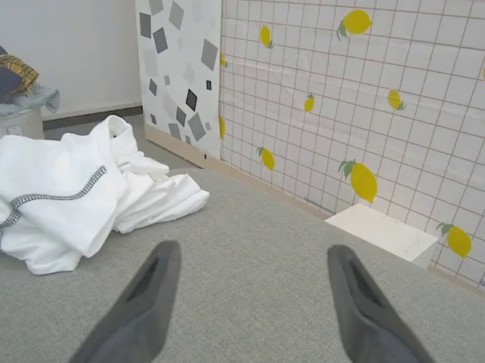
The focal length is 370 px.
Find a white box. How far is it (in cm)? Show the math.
Pixel: (386, 232)
Edge pixels: (343, 211), (431, 253)
Size in the image = √((431 − 343)² + (253 − 211)²) = 98 px
Physical size ≈ 22.9 cm
Depth = focal length × physical size / size in the image = 370 × 22.9 / 98 = 86.5 cm
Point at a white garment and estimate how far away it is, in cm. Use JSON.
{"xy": [80, 183], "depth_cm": 39.0}
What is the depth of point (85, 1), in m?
1.702
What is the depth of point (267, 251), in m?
0.404
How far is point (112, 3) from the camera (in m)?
1.776
